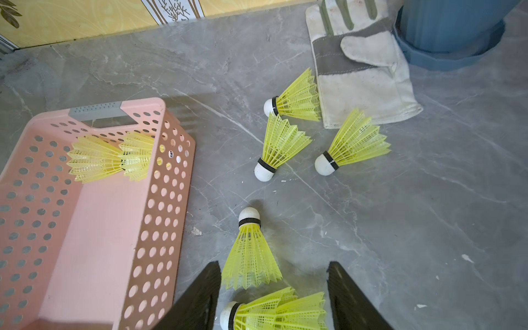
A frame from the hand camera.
Q: How much should the end effector move right or left, up or down, and forward or back to get to the shuttlecock @ (358, 143)?
A: Right: 9.7 cm, up: 1.6 cm, forward: 13.5 cm
